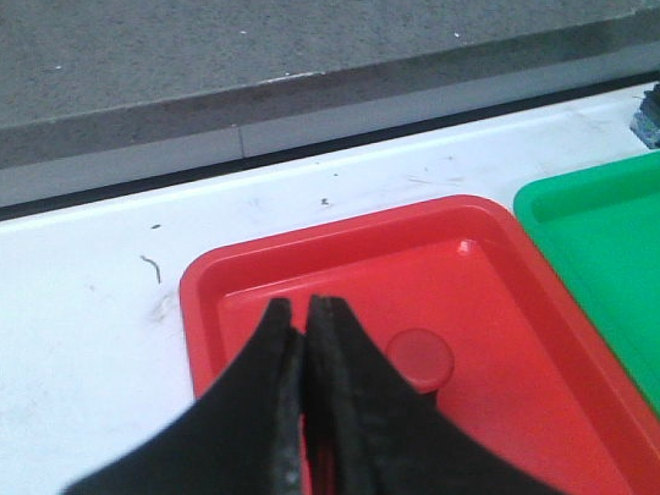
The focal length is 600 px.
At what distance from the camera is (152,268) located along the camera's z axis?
1.578ft

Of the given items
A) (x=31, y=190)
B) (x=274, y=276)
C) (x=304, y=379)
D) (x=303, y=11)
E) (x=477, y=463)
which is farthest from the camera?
(x=303, y=11)

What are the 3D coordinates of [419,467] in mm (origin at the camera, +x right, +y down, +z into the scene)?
(10, 24, 68)

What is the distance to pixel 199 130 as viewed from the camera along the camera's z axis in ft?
1.641

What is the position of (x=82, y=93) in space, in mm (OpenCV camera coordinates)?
(-200, -124, 473)

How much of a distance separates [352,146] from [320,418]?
499 mm

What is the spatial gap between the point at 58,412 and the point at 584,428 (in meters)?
0.341

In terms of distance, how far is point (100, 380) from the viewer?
41.9 centimetres

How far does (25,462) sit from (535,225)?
0.390 metres

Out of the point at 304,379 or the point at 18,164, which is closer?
the point at 304,379

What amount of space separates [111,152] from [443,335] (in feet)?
1.013

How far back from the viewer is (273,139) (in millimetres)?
549

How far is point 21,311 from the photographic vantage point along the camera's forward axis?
17.92 inches

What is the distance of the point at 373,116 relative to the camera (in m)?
0.564

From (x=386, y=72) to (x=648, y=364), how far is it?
0.296m

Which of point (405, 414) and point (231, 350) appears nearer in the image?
point (405, 414)

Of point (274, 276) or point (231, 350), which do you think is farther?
point (274, 276)

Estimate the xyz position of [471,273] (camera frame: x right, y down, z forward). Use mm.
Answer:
(110, 20, 476)

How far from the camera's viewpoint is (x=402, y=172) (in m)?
0.552

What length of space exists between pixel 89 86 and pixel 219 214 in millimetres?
149

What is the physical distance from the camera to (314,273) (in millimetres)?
475

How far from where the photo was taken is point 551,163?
0.558 meters

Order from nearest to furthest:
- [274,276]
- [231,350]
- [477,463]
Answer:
1. [477,463]
2. [231,350]
3. [274,276]
